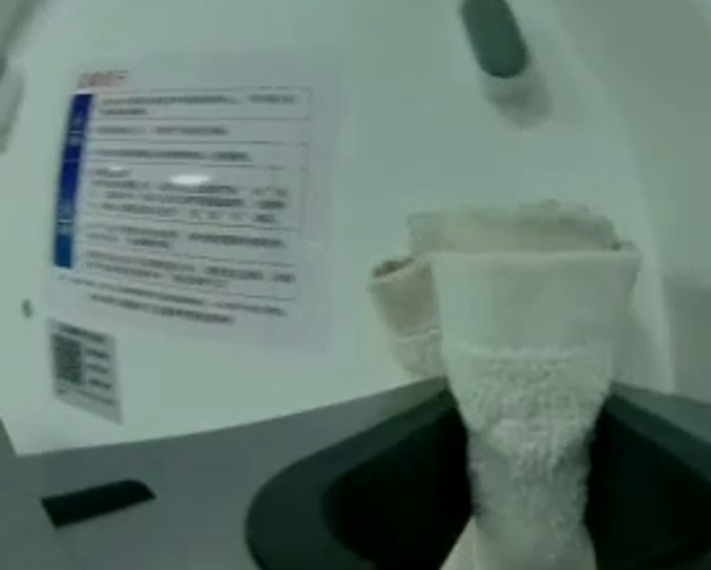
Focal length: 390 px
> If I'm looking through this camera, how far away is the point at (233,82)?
15.5cm.
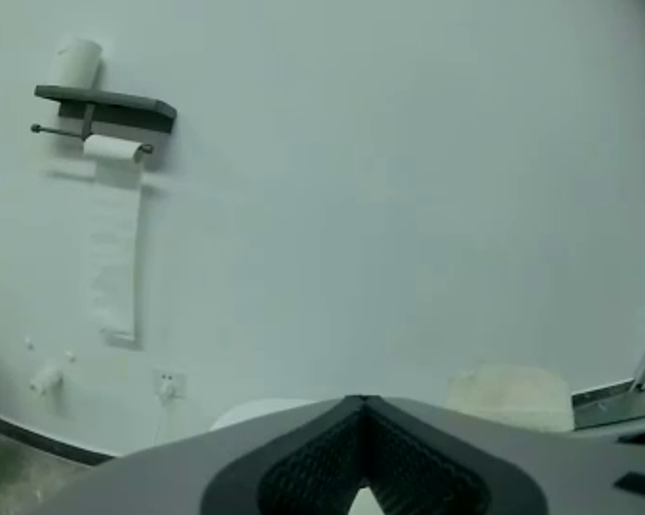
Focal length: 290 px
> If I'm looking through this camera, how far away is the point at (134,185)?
49.6cm.
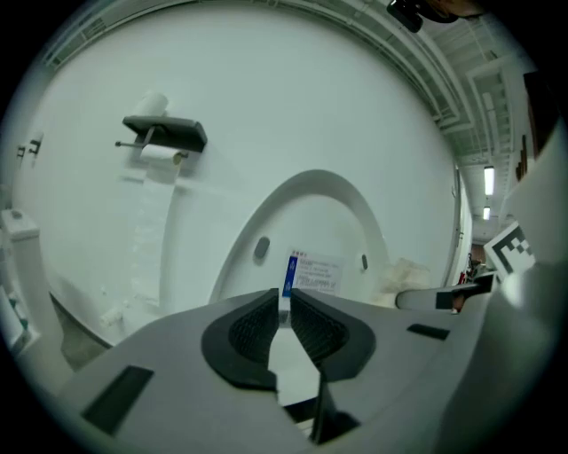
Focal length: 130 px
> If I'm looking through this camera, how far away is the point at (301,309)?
9.1cm.
